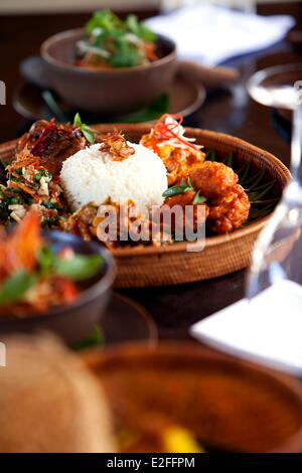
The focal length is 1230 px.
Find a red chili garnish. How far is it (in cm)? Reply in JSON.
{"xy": [171, 130], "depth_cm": 116.0}
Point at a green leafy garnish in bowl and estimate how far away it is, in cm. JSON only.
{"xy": [116, 42], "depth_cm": 142.7}
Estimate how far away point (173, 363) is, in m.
0.837
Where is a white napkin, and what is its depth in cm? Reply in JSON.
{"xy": [219, 31], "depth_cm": 160.5}
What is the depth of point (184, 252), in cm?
99.1
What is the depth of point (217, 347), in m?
0.908
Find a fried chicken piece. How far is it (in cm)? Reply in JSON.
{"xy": [49, 145], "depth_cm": 115.7}
